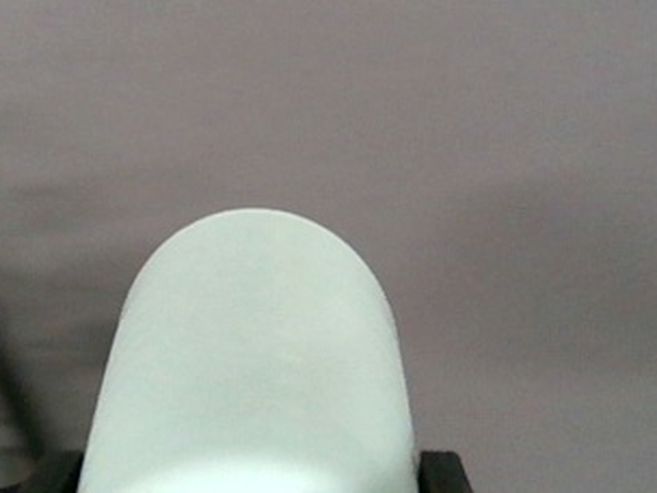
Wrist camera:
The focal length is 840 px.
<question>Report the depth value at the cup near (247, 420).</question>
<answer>about 13.5 cm</answer>
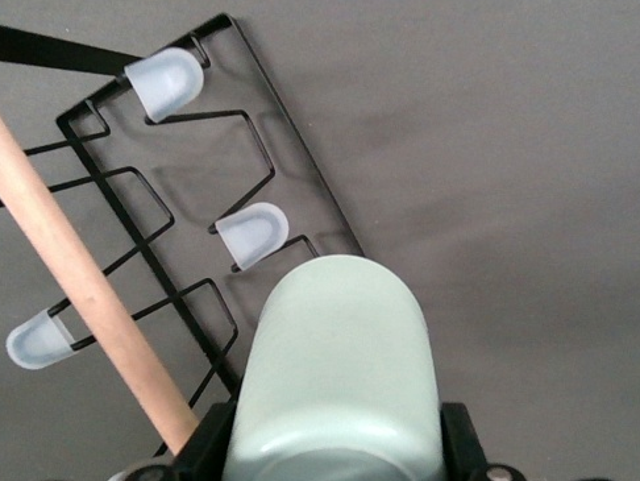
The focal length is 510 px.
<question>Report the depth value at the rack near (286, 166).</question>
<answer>about 34.1 cm</answer>
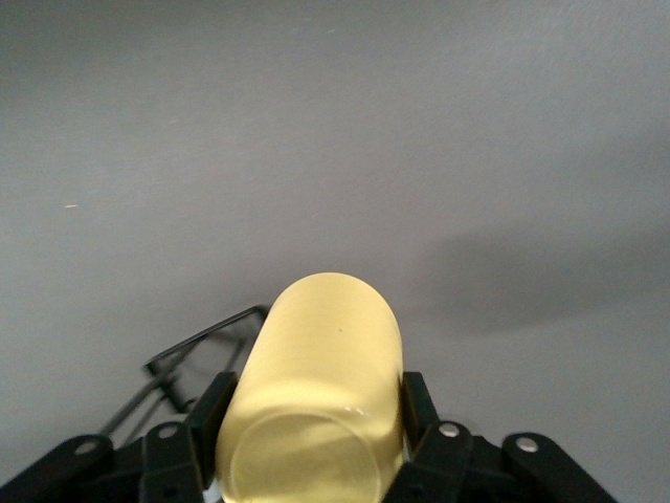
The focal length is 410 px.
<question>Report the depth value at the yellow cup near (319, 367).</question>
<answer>about 12.2 cm</answer>
